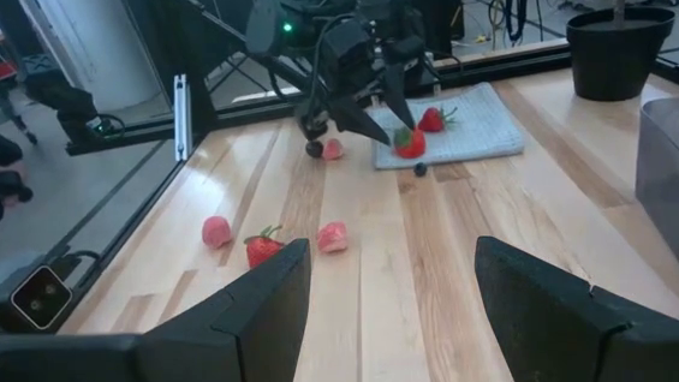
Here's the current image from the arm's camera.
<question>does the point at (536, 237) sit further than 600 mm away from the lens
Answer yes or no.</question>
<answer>No.</answer>
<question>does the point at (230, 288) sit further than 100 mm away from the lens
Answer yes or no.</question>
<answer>No.</answer>
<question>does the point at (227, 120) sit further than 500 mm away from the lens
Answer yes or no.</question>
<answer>Yes.</answer>
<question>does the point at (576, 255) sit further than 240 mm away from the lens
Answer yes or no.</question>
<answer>Yes.</answer>
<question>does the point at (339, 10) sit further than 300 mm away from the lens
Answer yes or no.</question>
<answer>Yes.</answer>
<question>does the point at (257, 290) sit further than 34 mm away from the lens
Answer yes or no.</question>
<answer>Yes.</answer>
